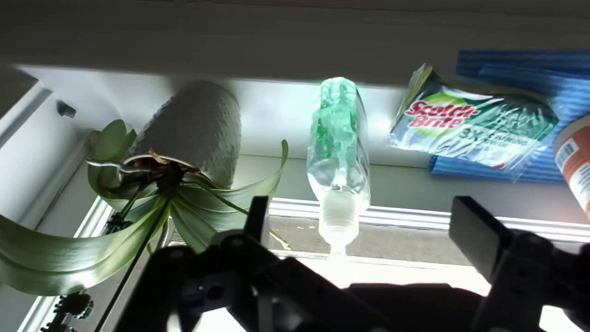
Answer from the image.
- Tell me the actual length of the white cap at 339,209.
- 4.2 centimeters
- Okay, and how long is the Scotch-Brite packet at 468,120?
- 12.6 centimeters
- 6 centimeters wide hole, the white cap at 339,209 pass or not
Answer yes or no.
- yes
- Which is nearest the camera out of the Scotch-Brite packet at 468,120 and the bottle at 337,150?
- the bottle
